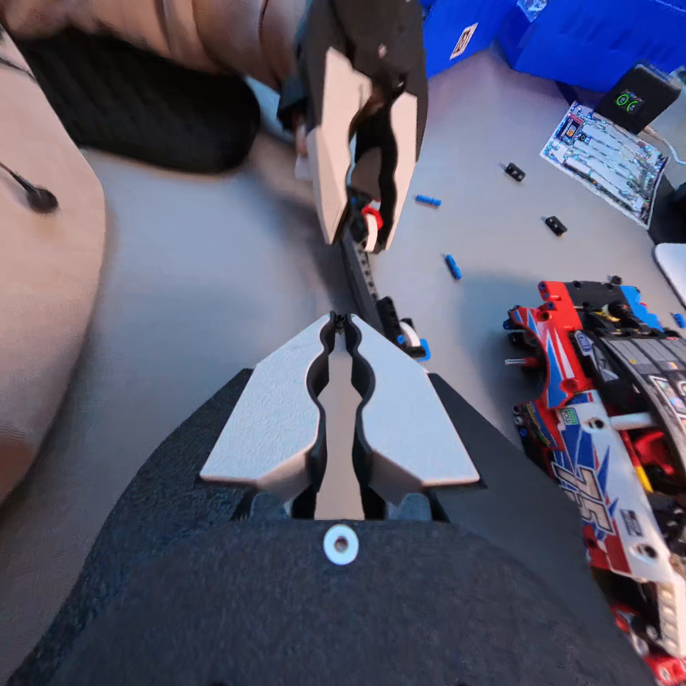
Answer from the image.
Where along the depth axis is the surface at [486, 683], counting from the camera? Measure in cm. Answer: 3.7
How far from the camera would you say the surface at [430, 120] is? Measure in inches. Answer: 13.1
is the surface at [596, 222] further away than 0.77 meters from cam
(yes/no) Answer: no
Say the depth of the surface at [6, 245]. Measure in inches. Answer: 5.4
